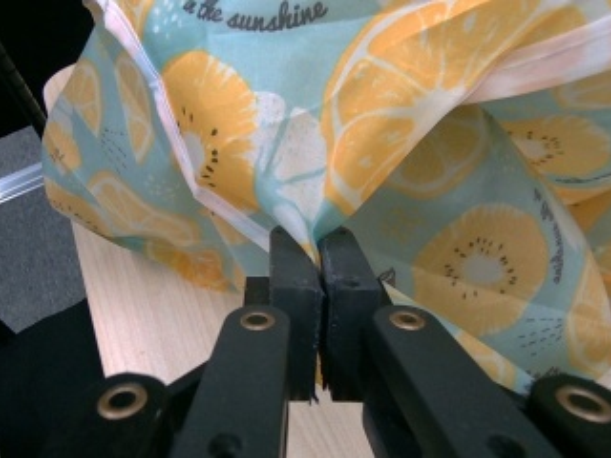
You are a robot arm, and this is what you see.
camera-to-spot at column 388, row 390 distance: 68 mm
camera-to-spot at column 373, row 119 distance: 89 mm
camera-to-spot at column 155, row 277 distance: 214 mm
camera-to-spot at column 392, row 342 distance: 66 mm
